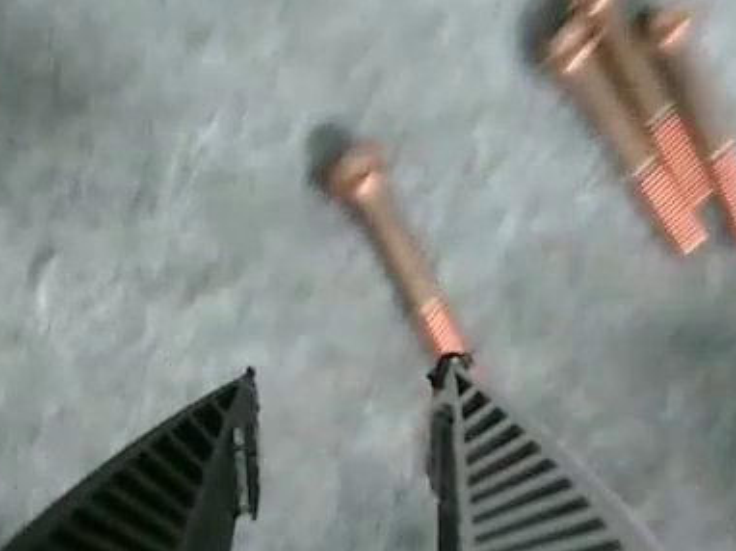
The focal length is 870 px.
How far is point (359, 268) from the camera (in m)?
0.235
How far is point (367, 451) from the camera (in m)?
0.231
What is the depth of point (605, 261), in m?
0.247
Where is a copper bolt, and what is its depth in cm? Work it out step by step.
Location: (571, 56)
Edges: (559, 30), (706, 238)
Size in pixels = √((706 - 559)² + (238 - 30)²) = 255 px
Actual size ≈ 7.2 cm
Distance from the camera = focal length · actual size / size in pixels = 870 · 7.2 / 255 = 24.6 cm
